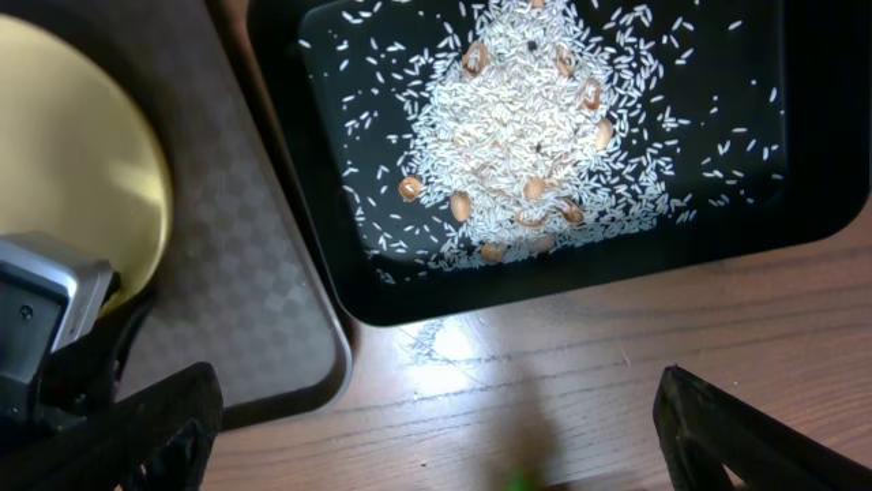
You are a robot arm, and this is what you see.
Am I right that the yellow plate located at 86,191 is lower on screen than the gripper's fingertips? No
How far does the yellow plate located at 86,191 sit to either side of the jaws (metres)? Left 0.223 metres
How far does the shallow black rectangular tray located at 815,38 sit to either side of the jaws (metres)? Right 0.185 metres
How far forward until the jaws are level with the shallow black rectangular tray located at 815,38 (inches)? 6.5 inches
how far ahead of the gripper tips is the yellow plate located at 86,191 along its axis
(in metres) 0.196 metres
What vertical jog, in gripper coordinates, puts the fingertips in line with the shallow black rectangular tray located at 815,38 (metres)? Up 0.073 metres
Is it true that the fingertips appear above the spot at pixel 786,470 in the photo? Yes
